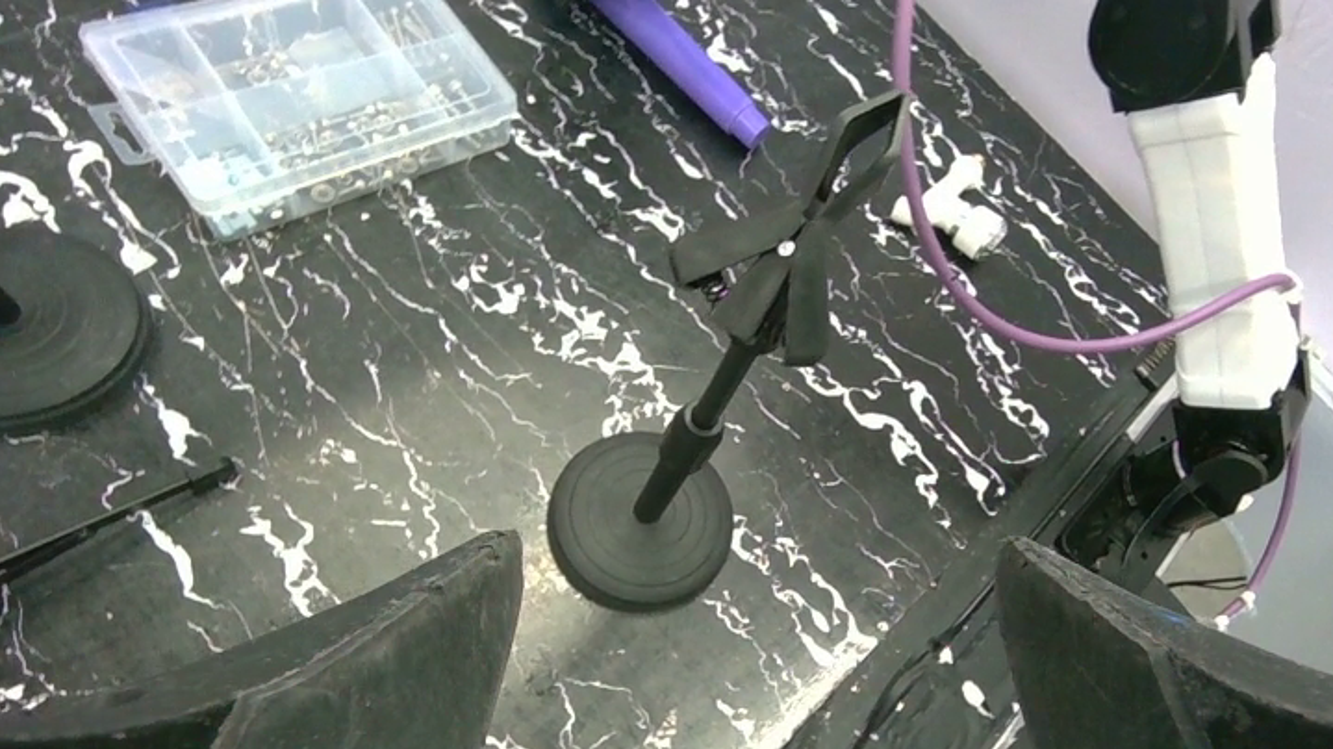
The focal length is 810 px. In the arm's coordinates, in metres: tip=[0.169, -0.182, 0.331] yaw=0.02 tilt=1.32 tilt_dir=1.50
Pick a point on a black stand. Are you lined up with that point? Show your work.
Black stand: at (75, 329)
Going straight down, the gripper lands at: (561, 722)
Error right in the image ≈ -0.266 m
Error up in the image ≈ 0.179 m
Image right, in the arm's axes = (cos(yaw), sin(yaw)) = (cos(0.02), sin(0.02)) = (1.000, 0.020)
Image up, in the arm's axes = (-sin(yaw), cos(yaw)) = (-0.020, 1.000)
Move = error right · image right + error up · image up = -0.266 · (1.000, 0.020) + 0.179 · (-0.020, 1.000) = (-0.270, 0.174) m
Goal = tip + move = (0.169, -0.182) + (-0.270, 0.174) = (-0.101, -0.008) m
Distance to move = √((-0.270)² + 0.174²) = 0.321 m
Lined up (within 0.02 m)? 0.321 ≥ 0.02, so no
